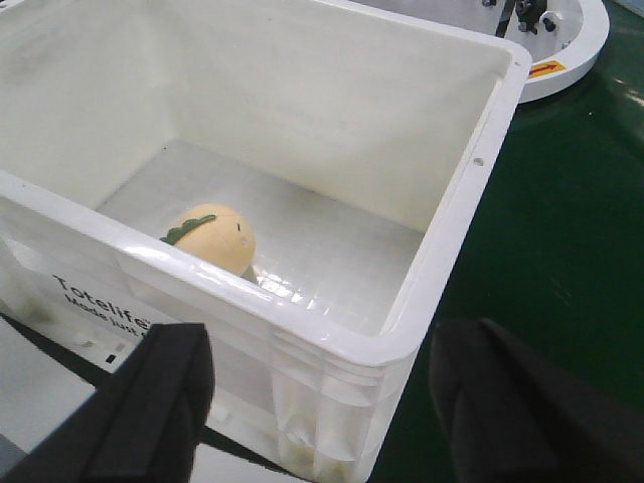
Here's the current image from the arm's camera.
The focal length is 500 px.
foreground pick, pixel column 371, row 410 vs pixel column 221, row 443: Pixel column 371, row 410.
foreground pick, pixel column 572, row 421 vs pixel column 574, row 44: Pixel column 572, row 421.
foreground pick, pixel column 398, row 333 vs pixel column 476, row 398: Pixel column 476, row 398.
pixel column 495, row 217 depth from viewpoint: 54cm.
